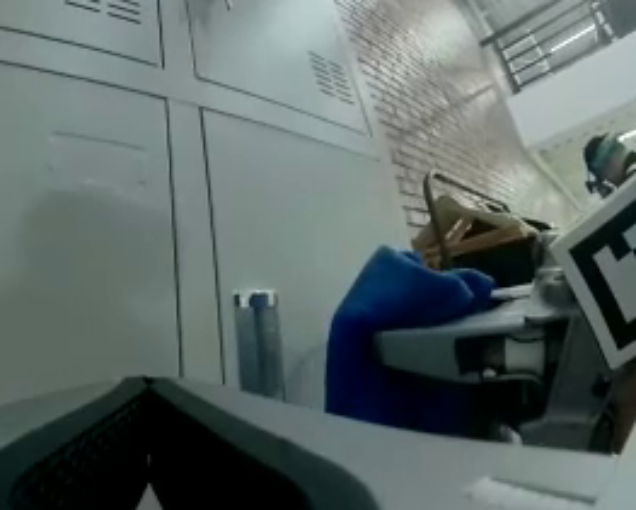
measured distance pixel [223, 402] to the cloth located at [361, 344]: 15.9 centimeters
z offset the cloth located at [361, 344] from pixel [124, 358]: 5.8 centimeters
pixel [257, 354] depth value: 26.0 centimeters
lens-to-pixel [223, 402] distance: 9.2 centimeters
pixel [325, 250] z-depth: 34.4 centimeters
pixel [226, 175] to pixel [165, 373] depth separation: 6.9 centimeters
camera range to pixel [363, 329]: 24.2 centimeters
